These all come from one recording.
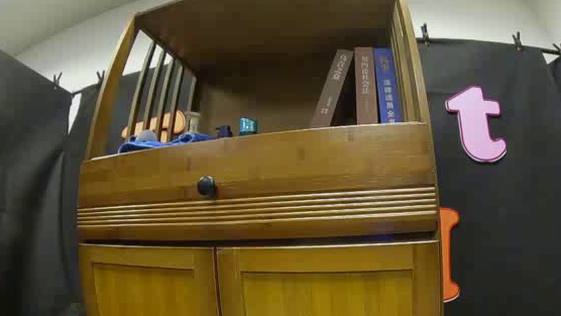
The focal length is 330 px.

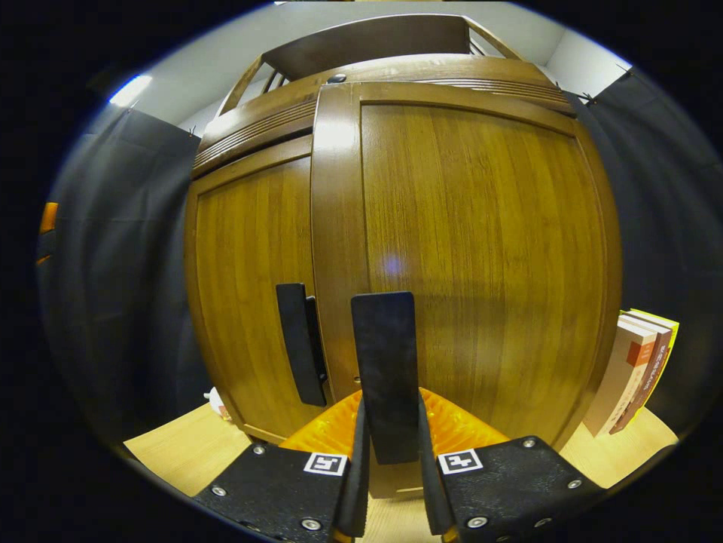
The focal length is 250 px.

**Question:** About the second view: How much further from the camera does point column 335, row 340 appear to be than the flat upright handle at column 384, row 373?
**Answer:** Relative to the flat upright handle at column 384, row 373, point column 335, row 340 is further back by 66 millimetres.

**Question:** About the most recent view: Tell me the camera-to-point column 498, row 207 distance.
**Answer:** The estimated depth of point column 498, row 207 from the camera is 185 millimetres.

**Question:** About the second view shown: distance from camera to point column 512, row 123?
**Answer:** The z-distance from the camera to point column 512, row 123 is 171 millimetres.

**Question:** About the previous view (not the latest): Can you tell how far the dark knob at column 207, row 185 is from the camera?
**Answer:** The depth of the dark knob at column 207, row 185 is 403 millimetres.

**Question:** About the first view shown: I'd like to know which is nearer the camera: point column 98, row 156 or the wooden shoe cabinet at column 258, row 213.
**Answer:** Between point column 98, row 156 and the wooden shoe cabinet at column 258, row 213, the lens is nearest to the wooden shoe cabinet at column 258, row 213.

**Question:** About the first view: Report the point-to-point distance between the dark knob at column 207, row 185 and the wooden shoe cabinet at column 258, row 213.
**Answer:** The distance separating the dark knob at column 207, row 185 and the wooden shoe cabinet at column 258, row 213 is roughly 78 millimetres.

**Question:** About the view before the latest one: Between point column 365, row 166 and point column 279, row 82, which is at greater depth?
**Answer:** Measured from the camera, the farther of point column 365, row 166 and point column 279, row 82 is point column 279, row 82.

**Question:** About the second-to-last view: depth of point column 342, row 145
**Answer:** In camera coordinates, point column 342, row 145 has a depth of 399 millimetres.

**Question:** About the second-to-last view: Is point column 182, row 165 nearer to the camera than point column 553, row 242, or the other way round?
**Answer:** Between point column 182, row 165 and point column 553, row 242, the nearer to the camera turns out to be point column 182, row 165.

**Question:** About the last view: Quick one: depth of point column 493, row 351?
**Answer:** The range from the camera to point column 493, row 351 is 194 millimetres.

